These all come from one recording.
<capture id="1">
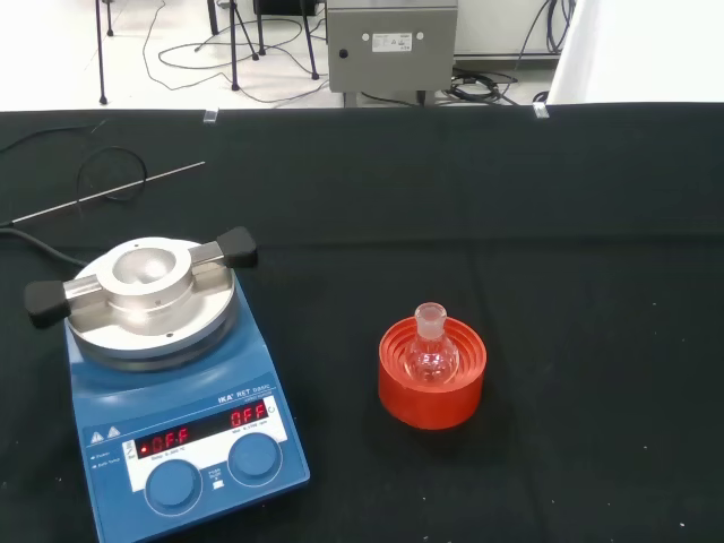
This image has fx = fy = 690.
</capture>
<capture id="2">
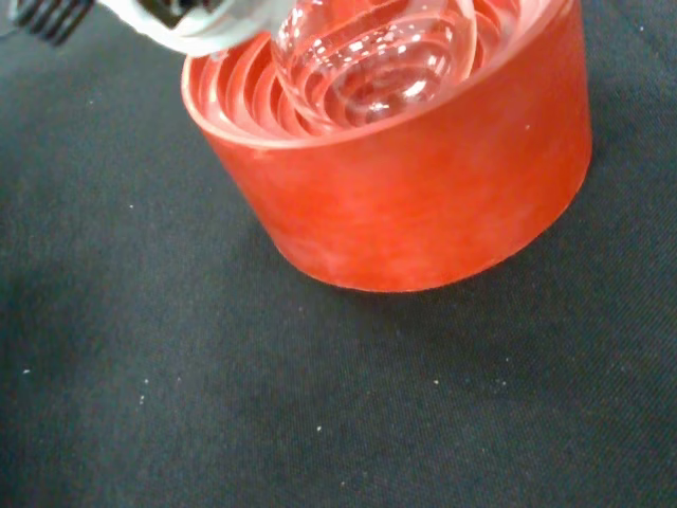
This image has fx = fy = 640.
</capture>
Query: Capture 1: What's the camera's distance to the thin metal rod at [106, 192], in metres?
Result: 0.875 metres.
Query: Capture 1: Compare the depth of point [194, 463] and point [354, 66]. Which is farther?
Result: Point [354, 66].
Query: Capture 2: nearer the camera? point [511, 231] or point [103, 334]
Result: Point [511, 231].
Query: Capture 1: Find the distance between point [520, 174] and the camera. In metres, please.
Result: 0.919 metres.
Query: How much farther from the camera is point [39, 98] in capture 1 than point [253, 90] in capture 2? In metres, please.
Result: 2.409 metres.
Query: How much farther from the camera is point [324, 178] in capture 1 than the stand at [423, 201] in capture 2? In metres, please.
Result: 0.775 metres.
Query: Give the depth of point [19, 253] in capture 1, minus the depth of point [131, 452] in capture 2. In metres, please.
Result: 0.629 metres.
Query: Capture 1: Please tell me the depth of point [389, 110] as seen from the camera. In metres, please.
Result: 1.055 metres.
